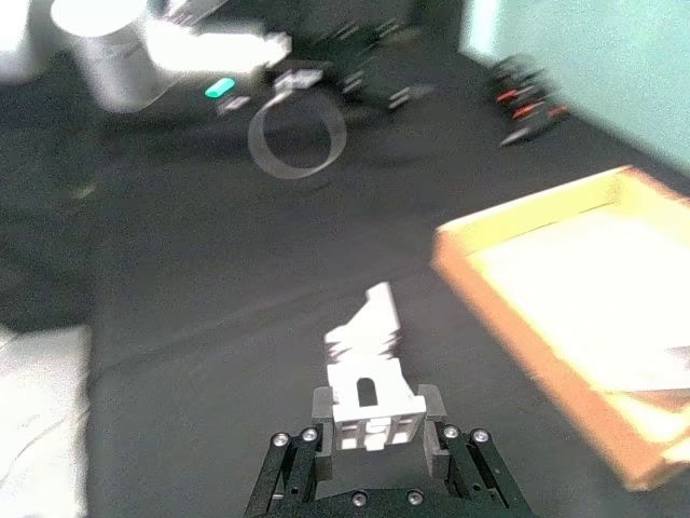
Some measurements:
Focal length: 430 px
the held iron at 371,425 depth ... 149 mm.
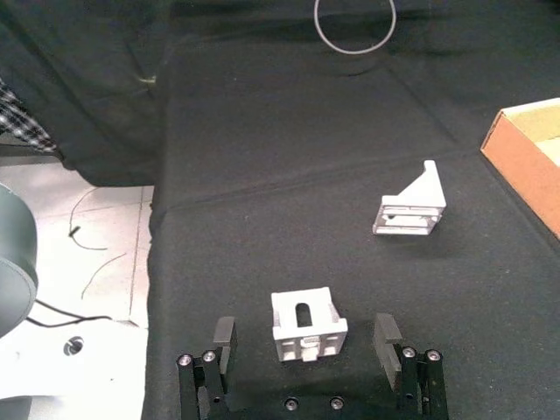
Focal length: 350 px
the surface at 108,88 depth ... 919 mm.
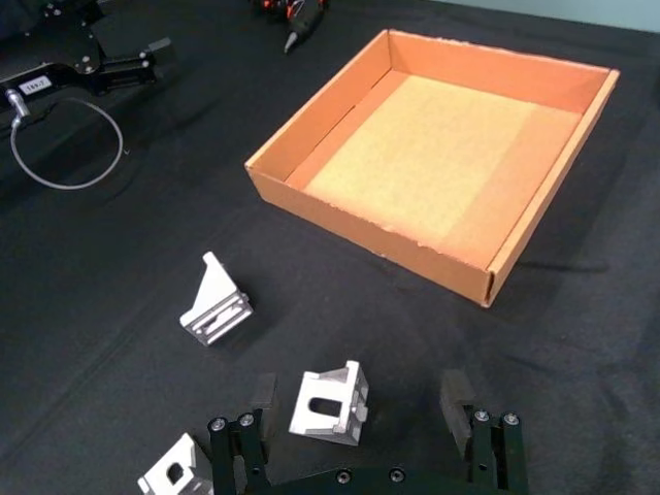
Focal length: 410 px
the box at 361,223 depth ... 269 mm.
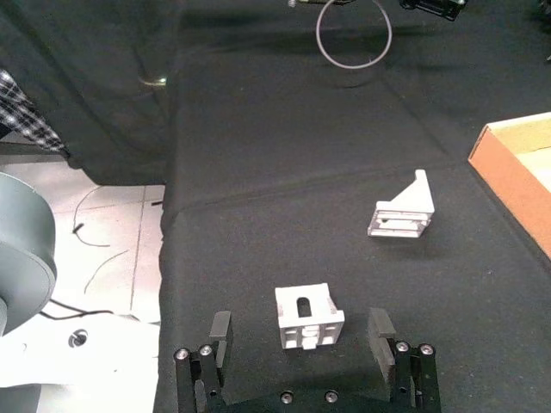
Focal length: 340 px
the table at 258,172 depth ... 302 mm.
